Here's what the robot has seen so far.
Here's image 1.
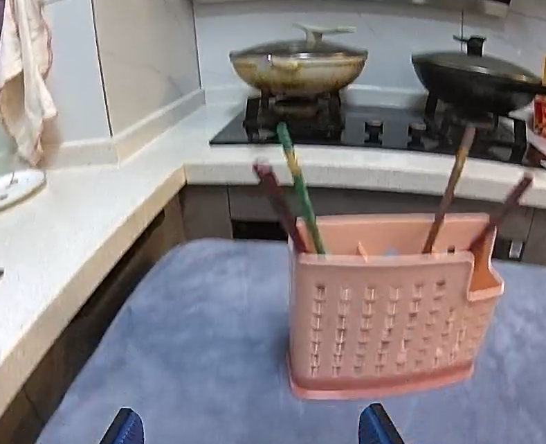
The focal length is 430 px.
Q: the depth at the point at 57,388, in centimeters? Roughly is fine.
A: 42cm.
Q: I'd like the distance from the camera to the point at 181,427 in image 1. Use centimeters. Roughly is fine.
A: 33cm.
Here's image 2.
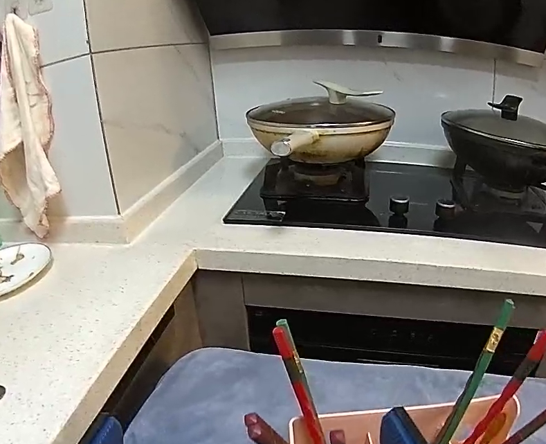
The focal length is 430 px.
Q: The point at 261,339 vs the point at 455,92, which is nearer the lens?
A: The point at 261,339.
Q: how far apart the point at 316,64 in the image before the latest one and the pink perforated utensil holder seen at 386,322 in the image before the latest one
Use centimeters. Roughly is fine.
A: 68cm.
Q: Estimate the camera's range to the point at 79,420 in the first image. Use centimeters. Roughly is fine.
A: 33cm.
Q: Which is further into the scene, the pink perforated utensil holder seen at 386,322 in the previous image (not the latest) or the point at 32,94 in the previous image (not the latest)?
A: The point at 32,94 in the previous image (not the latest).
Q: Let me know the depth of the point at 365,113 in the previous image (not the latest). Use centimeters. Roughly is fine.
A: 109cm.
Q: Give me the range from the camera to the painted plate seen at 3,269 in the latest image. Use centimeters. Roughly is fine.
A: 69cm.
